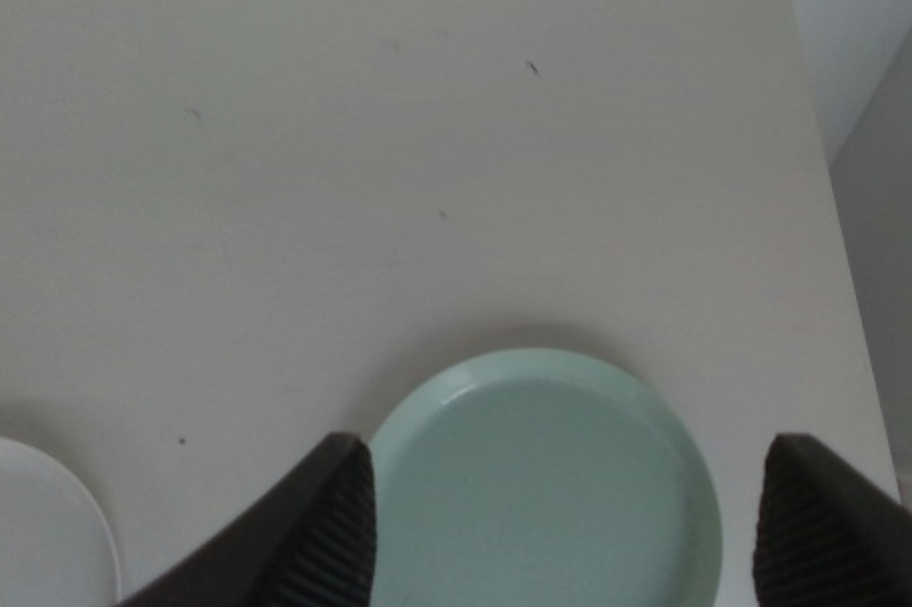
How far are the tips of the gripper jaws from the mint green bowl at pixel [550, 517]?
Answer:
My estimate: 36.2 cm.
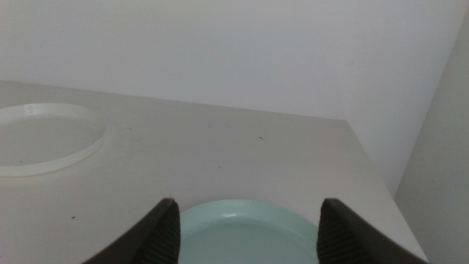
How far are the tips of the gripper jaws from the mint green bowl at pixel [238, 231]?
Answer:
My estimate: 23.6 cm.
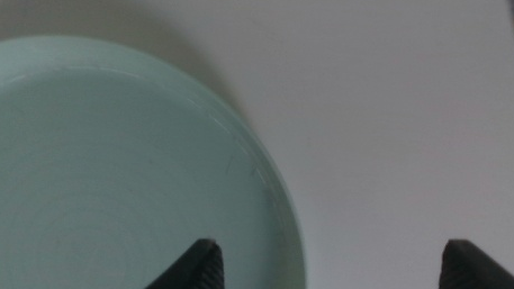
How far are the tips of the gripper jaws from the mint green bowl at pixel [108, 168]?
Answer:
My estimate: 12.6 cm.
